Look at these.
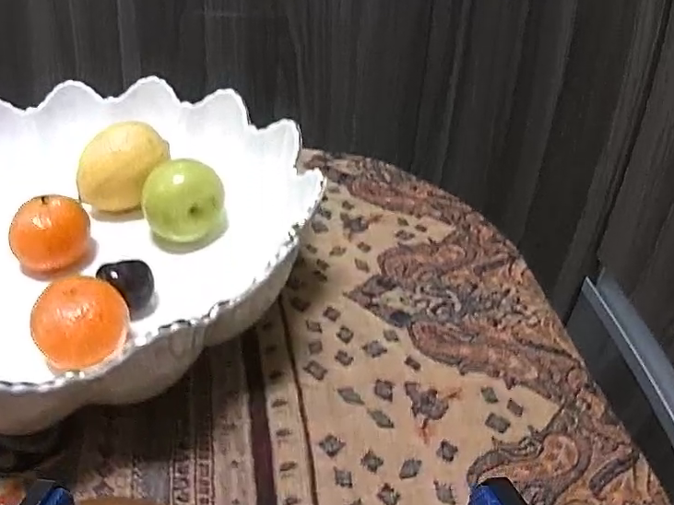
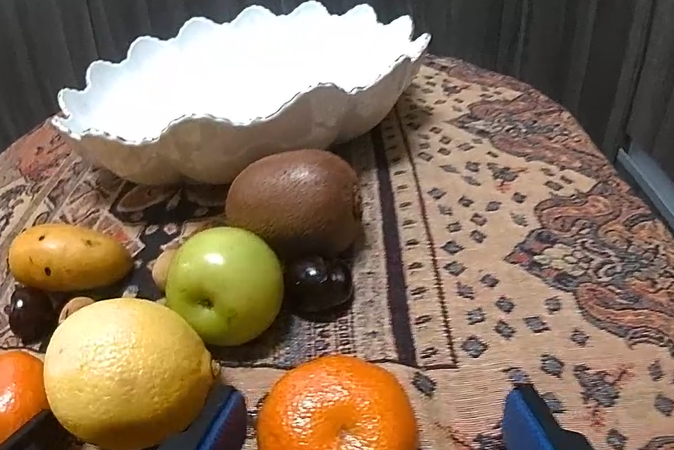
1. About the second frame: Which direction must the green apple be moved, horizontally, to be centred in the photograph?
Right
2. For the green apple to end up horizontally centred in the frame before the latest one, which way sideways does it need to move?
Right
